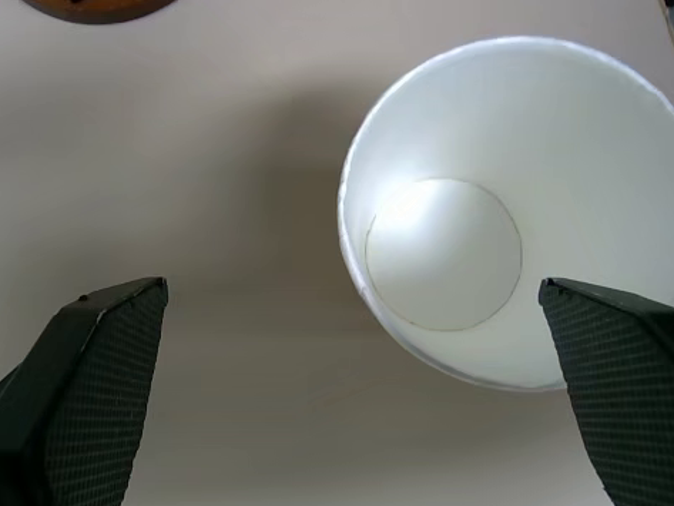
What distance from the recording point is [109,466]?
0.239ft

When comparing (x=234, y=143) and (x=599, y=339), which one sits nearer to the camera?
(x=599, y=339)

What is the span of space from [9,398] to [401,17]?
0.659 feet

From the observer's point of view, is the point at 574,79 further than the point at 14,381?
Yes

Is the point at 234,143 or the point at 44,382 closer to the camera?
the point at 44,382

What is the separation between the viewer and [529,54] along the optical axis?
13.0 centimetres

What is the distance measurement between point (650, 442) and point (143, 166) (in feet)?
0.59

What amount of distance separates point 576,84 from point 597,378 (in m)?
0.08

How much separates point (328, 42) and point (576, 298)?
15.5 centimetres

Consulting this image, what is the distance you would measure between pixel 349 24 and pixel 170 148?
0.08 meters

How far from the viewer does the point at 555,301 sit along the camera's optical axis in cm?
10.3

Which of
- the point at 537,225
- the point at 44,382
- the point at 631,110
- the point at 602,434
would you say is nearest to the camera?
the point at 44,382

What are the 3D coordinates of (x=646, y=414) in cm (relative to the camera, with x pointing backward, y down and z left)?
(-7.7, 2.2, -4.1)

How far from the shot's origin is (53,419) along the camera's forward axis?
0.193 feet

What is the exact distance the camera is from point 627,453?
81 mm

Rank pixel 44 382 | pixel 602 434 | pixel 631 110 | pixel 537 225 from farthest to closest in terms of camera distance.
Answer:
1. pixel 537 225
2. pixel 631 110
3. pixel 602 434
4. pixel 44 382

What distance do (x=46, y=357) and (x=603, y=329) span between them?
0.08m

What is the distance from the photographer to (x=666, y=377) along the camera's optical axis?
0.07 m

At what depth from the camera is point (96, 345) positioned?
0.07 m

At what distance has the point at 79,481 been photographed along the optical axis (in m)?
0.06

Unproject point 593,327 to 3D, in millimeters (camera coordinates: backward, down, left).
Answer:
(-90, 12, -40)

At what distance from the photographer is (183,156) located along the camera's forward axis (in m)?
0.21

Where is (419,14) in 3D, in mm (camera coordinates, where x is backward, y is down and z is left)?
(-219, -92, -32)
